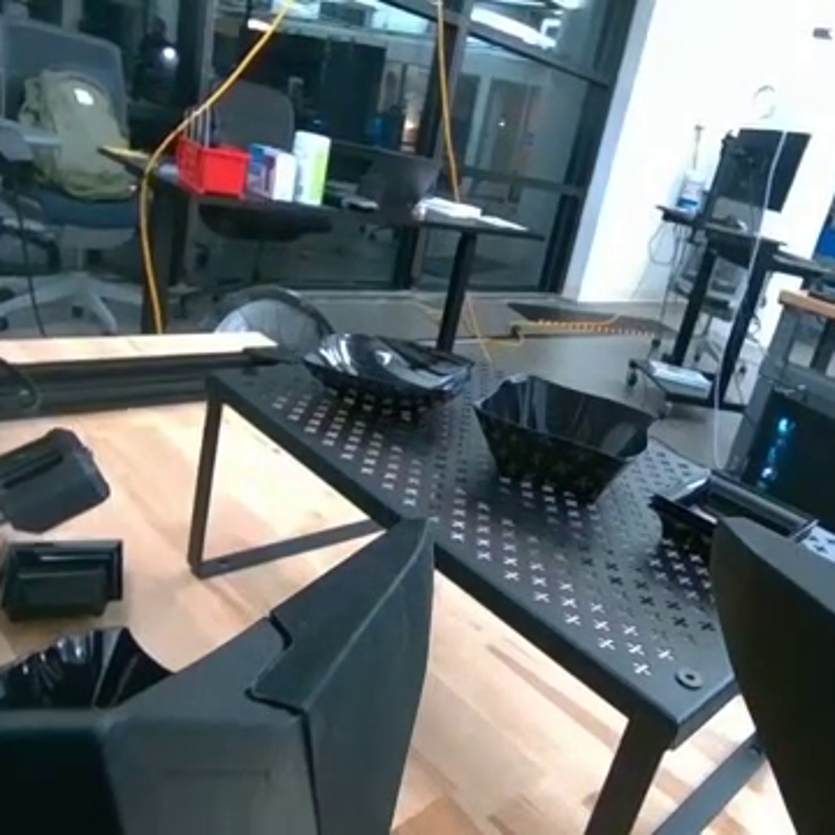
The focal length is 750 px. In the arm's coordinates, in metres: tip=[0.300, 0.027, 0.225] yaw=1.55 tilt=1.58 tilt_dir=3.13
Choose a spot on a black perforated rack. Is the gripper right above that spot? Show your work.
Black perforated rack: pixel (523, 557)
Where the gripper would land: below the picture
Offset right in the picture ≈ 0.010 m
Offset up in the picture ≈ 0.180 m
Picture right, in the arm's axes = (cos(yaw), sin(yaw)) = (cos(1.55), sin(1.55)) = (0.021, 1.000)
Picture up, in the arm's axes = (-sin(yaw), cos(yaw)) = (-1.000, 0.021)
Move = offset right * picture right + offset up * picture up = 0.010 * (0.021, 1.000) + 0.180 * (-1.000, 0.021) = (-0.180, 0.014) m
Target = tip + move = (0.300, 0.027) + (-0.180, 0.014) = (0.120, 0.041) m
Distance to move = sqrt((-0.180)^2 + 0.014^2) = 0.181 m
Lined up (within 0.02 m)? 0.181 >= 0.02, so no
